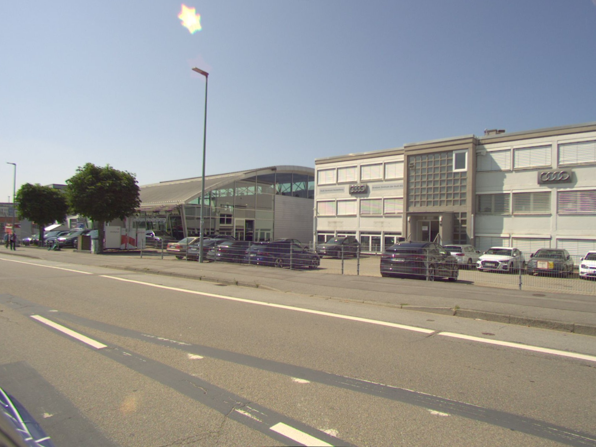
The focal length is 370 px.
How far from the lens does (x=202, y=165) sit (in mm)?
18461

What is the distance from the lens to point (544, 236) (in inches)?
951

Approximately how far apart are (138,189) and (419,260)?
24.3 m

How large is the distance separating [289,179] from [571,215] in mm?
36354

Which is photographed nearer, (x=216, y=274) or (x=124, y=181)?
(x=216, y=274)

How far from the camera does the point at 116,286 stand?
37.9 ft

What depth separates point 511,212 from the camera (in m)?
25.6

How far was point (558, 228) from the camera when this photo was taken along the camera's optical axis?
23.7 m

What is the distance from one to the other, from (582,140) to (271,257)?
70.4 ft

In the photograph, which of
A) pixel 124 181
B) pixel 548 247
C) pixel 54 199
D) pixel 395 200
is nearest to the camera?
pixel 548 247

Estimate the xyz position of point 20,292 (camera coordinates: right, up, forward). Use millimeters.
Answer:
(-7079, -1725, 9685)

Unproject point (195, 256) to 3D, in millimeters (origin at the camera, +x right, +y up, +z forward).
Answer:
(-5324, -1668, 19394)

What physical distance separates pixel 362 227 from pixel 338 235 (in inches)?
110

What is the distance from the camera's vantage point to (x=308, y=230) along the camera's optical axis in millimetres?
49262

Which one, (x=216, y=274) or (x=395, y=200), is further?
(x=395, y=200)

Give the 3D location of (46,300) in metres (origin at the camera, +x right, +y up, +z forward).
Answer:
(-5.69, -1.70, 8.58)

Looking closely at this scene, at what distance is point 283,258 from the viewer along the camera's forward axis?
15.2 metres

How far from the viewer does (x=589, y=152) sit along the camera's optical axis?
22.8m

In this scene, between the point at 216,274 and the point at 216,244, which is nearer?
the point at 216,274

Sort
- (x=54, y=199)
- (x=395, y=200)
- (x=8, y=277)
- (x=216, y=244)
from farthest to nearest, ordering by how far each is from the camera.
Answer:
(x=54, y=199) → (x=395, y=200) → (x=216, y=244) → (x=8, y=277)

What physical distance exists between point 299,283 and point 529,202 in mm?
20506

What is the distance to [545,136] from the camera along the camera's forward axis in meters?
24.3

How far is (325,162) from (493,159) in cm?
1522
